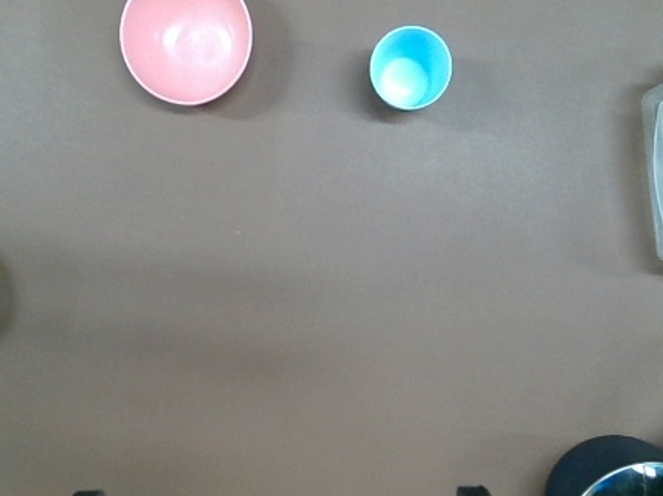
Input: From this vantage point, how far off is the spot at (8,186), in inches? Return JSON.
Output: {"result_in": 26.7}
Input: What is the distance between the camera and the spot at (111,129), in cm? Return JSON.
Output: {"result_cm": 66.7}
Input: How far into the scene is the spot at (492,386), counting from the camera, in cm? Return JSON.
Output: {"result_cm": 67.5}
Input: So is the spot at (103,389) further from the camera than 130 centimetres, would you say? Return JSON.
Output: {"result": false}
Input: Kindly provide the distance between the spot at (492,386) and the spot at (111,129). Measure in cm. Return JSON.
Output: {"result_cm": 52.2}
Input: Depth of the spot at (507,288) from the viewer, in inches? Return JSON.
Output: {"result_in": 26.2}
